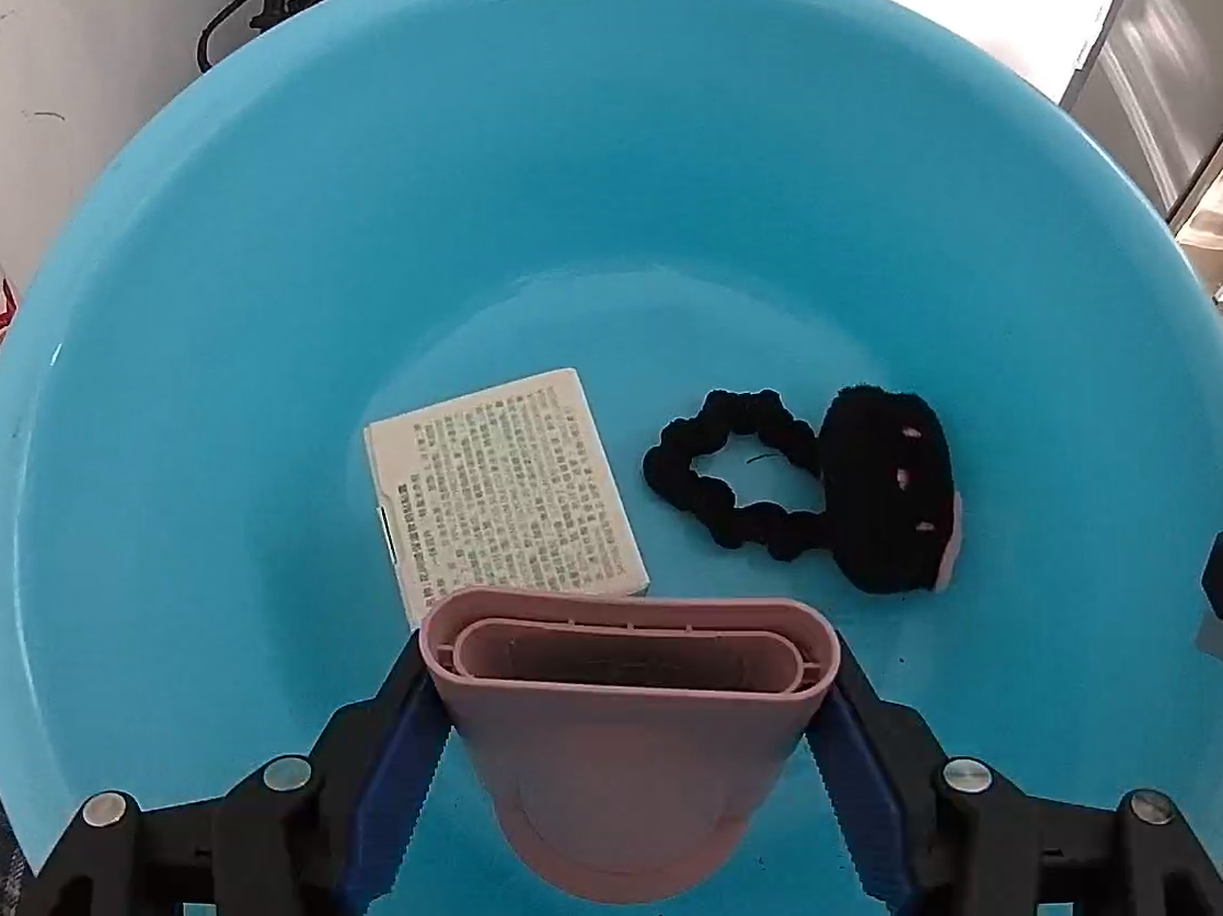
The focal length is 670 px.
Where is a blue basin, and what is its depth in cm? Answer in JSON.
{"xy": [212, 254], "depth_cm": 14.2}
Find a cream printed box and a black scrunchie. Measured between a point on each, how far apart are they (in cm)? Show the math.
Cream printed box: at (508, 484), depth ≈ 16.1 cm
Black scrunchie: at (793, 484), depth ≈ 22.8 cm
Offset in the image plane ≈ 8.6 cm
Depth offset = 22.8 − 16.1 = 6.7 cm
Straight-line distance = √(offset in the image plane² + depth offset²) = √(8.6² + 6.7²) = 10.9 cm
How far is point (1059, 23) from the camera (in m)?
1.202
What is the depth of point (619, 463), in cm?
22.7
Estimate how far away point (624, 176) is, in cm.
21.4
